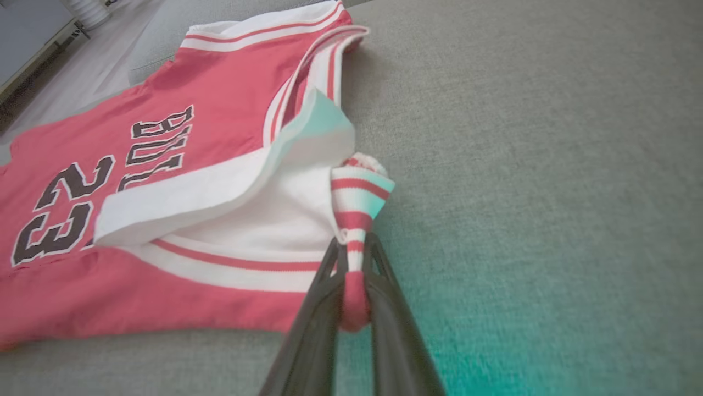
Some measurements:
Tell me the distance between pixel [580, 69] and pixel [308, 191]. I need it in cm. That's roughly 16.8 cm.
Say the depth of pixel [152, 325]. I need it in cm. Maybe 12.6 cm.
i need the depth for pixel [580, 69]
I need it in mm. About 146 mm from the camera.
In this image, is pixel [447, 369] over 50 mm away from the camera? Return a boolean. true
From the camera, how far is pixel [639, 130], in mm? I'd estimate 120 mm.
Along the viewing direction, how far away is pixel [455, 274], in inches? I'd estimate 4.3 in.
